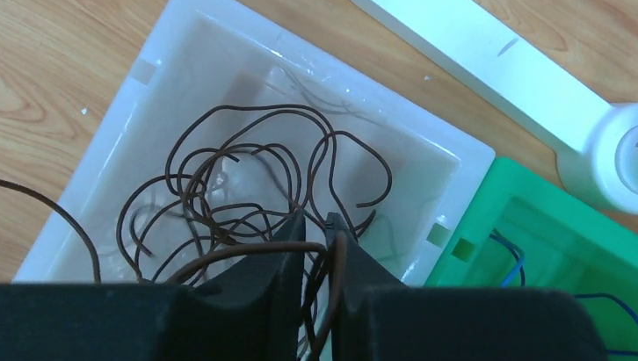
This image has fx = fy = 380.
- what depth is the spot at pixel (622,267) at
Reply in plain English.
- The spot at pixel (622,267) appears at a camera distance of 14.1 cm.
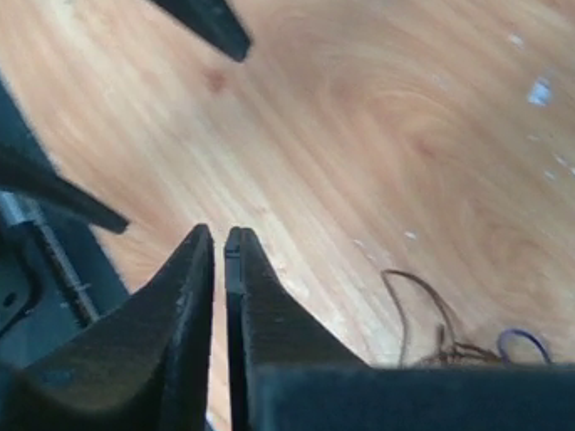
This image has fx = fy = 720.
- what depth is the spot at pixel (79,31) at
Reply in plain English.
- The spot at pixel (79,31) appears at a camera distance of 45.7 cm.
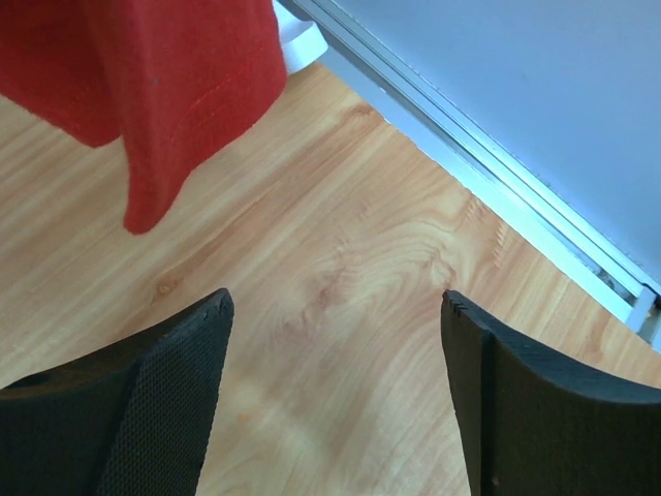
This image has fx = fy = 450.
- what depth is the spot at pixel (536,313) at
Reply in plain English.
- The spot at pixel (536,313) appears at a camera distance of 23.0 cm.
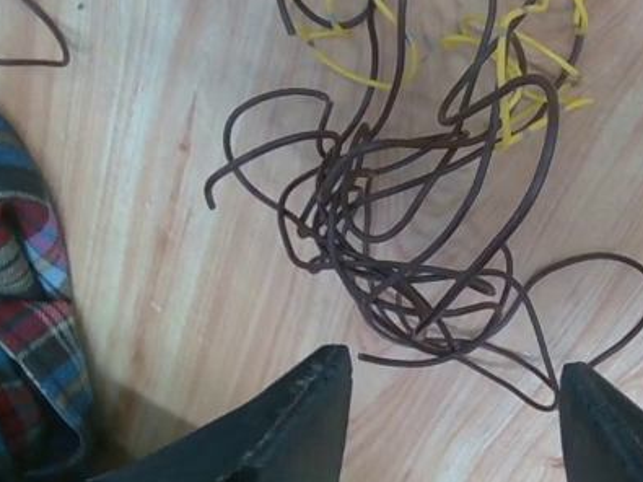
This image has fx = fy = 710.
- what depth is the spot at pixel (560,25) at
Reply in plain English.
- The spot at pixel (560,25) appears at a camera distance of 18.3 cm.
